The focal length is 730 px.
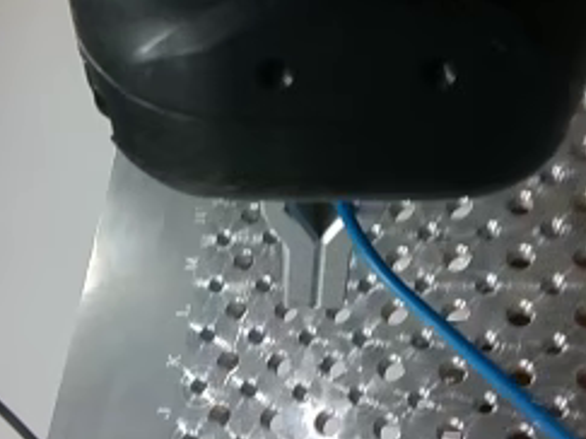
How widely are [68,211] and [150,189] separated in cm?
99.7

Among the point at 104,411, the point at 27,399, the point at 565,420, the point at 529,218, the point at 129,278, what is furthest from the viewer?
the point at 27,399

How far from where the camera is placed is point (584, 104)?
0.260 metres

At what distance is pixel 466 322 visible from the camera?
0.788 feet

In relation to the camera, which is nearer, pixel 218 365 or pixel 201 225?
pixel 218 365

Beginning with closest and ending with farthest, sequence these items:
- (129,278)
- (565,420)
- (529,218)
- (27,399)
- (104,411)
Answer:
(565,420), (529,218), (104,411), (129,278), (27,399)

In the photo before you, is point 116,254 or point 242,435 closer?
point 242,435

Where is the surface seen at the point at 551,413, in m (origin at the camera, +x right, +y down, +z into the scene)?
(0.077, 0.058, 0.220)

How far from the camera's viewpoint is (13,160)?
4.422 feet

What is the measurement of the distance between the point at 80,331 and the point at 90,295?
0.015 meters

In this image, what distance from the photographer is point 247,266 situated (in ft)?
0.914

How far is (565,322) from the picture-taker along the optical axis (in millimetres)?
230

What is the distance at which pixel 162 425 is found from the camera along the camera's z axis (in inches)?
10.26

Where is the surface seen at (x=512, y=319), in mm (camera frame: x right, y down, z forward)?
(70, 32, 236)

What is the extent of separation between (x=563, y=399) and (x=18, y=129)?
4.352ft

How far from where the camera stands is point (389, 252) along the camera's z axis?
0.855 ft

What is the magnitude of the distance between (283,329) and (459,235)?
2.74 inches

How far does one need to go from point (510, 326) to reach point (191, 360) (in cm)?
11.3

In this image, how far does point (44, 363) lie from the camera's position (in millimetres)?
1125

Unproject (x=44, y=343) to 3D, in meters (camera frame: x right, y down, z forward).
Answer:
(-0.395, 0.197, 1.143)

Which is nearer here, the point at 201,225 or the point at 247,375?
the point at 247,375

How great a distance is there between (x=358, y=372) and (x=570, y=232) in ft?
0.270

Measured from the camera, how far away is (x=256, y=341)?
0.264 meters
